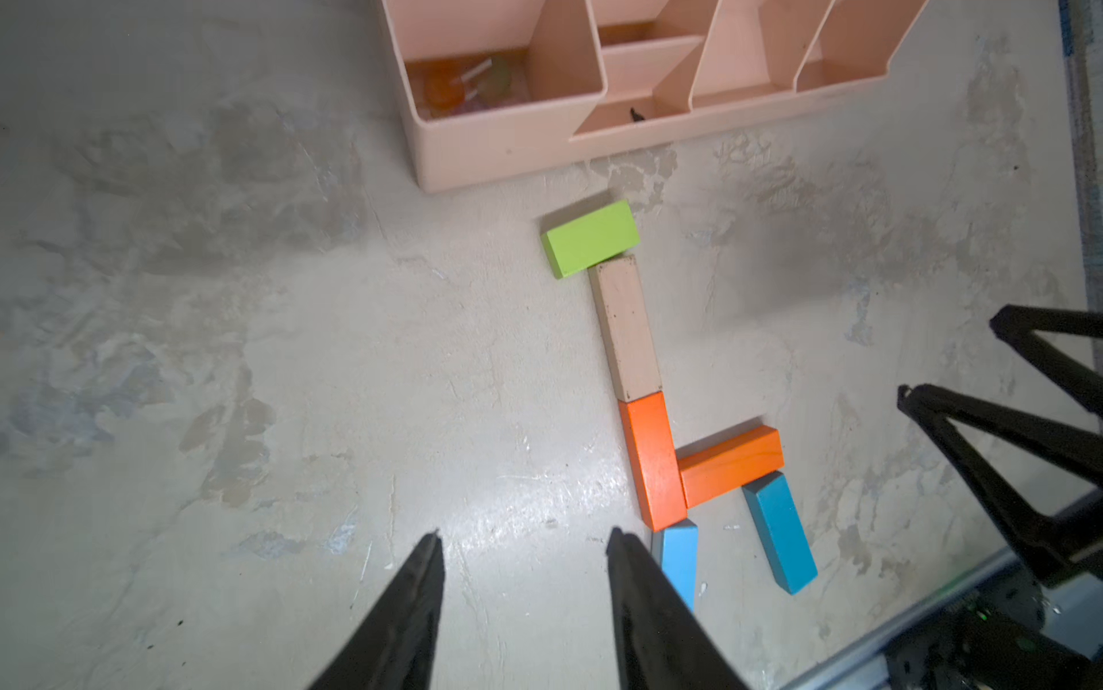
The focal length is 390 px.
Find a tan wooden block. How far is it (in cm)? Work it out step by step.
Pixel: (614, 276)
Edge pixels: (611, 259), (640, 398)
Size in pixels = sqrt((640 - 611)**2 + (398 - 259)**2) = 142 px
Actual size ~ 9.0 cm
Depth = focal length * actual size / size in pixels = 390 * 9.0 / 142 = 24.7 cm
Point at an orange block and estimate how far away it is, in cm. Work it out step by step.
Pixel: (656, 475)
Edge pixels: (641, 398), (667, 526)
Size in pixels = sqrt((667 - 641)**2 + (526 - 398)**2) = 131 px
Actual size ~ 9.1 cm
Depth = focal length * actual size / size in pixels = 390 * 9.1 / 131 = 27.1 cm
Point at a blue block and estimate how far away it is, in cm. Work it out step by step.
Pixel: (767, 494)
Edge pixels: (762, 478), (801, 588)
Size in pixels = sqrt((801 - 762)**2 + (588 - 478)**2) = 117 px
Actual size ~ 9.3 cm
Depth = focal length * actual size / size in pixels = 390 * 9.3 / 117 = 31.0 cm
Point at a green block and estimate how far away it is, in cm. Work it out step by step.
Pixel: (603, 233)
Edge pixels: (548, 257), (633, 222)
Size in pixels = sqrt((633 - 548)**2 + (257 - 222)**2) = 92 px
Actual size ~ 6.3 cm
Depth = focal length * actual size / size in pixels = 390 * 6.3 / 92 = 26.7 cm
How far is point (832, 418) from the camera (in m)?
0.32
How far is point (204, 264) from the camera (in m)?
0.21
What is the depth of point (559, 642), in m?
0.27
